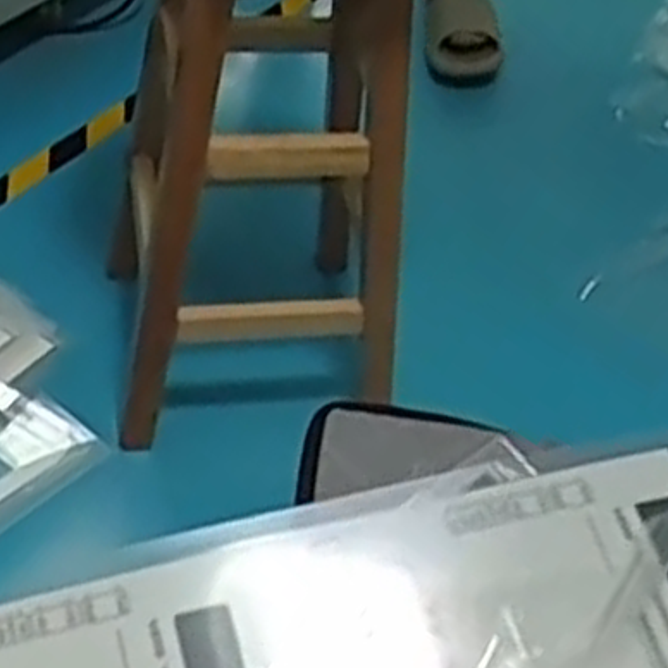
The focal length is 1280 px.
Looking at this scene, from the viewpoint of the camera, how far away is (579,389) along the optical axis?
1.962m

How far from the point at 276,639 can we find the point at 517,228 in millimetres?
1489

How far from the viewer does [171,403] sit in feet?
4.601

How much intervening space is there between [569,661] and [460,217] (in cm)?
144.1

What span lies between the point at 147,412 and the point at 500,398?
76.8 cm

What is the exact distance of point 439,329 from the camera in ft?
6.428

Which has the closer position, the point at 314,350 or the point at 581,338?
the point at 314,350

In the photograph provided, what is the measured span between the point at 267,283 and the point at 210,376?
299mm

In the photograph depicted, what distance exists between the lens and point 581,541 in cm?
50.2

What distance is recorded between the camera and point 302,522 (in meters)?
0.488

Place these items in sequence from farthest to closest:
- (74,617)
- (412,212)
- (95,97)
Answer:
(95,97), (412,212), (74,617)

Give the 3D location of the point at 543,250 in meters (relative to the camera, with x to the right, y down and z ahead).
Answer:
(0.303, -0.122, 1.874)

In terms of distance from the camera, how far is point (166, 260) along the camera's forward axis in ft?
4.165

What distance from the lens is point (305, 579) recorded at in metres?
0.476

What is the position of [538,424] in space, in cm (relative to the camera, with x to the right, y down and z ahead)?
(32.1, 14.2, 204.3)

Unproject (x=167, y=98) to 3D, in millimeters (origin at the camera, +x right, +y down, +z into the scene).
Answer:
(-159, -225, 1215)

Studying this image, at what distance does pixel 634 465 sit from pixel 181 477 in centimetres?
90.0

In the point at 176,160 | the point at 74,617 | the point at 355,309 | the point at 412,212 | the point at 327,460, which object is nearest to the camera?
the point at 74,617

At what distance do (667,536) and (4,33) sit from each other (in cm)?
159.6

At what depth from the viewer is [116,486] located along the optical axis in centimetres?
136.8

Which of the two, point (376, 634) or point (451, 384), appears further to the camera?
point (451, 384)

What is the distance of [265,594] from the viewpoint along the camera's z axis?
472 millimetres
